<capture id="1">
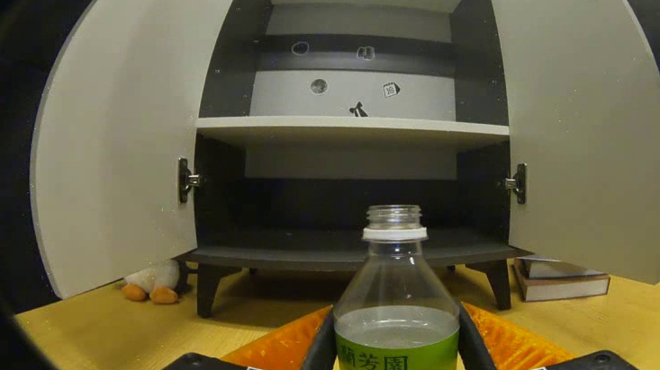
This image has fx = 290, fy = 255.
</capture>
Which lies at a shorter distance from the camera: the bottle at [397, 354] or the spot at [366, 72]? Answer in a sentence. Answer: The bottle at [397, 354] is the nearer one.
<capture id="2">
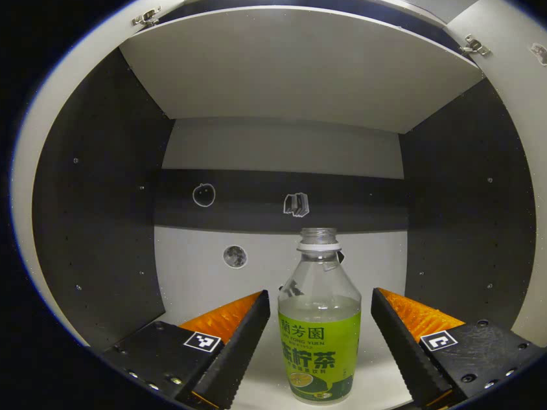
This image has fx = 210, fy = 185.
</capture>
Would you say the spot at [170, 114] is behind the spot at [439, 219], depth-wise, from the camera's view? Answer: yes
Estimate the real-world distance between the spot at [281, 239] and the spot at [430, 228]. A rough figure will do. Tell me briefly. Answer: Around 246 millimetres, point to point.
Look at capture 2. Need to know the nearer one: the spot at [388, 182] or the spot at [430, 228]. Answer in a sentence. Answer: It looks like the spot at [430, 228] is nearer.
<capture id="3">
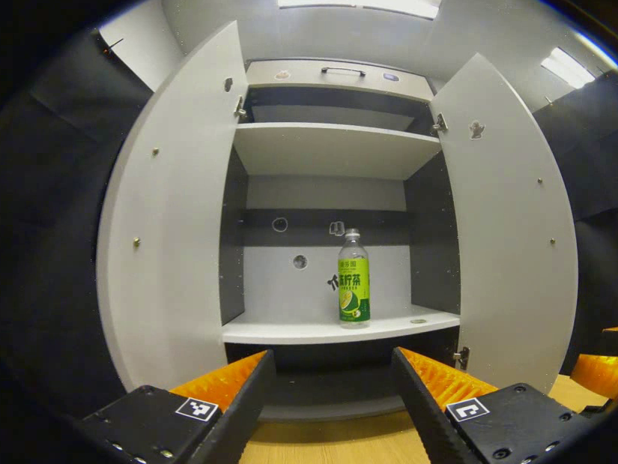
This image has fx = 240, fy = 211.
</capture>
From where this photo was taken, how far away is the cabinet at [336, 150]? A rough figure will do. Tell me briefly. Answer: Maybe 531 millimetres.
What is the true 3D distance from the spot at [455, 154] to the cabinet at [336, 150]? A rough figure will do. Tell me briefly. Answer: 265 millimetres
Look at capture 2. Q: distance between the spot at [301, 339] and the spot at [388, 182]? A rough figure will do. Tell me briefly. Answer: 339 millimetres or so.
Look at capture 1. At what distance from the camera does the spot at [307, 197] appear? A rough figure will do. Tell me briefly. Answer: Depth: 630 millimetres.
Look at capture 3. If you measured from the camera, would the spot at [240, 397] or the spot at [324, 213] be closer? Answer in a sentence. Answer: That's the spot at [240, 397].
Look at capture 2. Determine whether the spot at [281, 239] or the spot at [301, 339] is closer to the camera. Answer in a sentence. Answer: The spot at [301, 339] is nearer.
